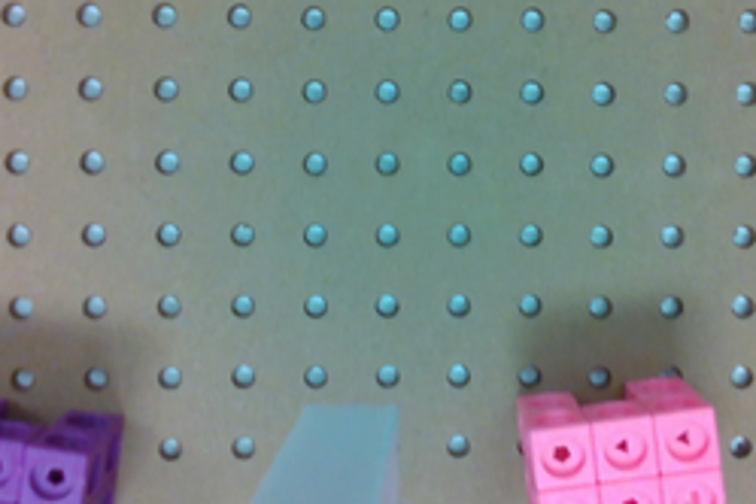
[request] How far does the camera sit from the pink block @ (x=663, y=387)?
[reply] 32.2 cm
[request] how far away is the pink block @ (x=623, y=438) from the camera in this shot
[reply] 29.4 cm
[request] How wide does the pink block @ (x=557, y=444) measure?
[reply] 2.0 cm
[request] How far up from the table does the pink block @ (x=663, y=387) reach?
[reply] 1.9 cm
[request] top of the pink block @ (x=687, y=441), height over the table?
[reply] 4.0 cm
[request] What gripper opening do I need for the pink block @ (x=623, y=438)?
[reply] 1.9 cm
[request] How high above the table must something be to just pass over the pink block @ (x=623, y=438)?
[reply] 4.0 cm
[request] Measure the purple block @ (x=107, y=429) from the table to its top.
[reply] 2.1 cm
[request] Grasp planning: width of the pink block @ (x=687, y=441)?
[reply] 1.8 cm
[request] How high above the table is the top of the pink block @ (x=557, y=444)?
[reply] 4.0 cm
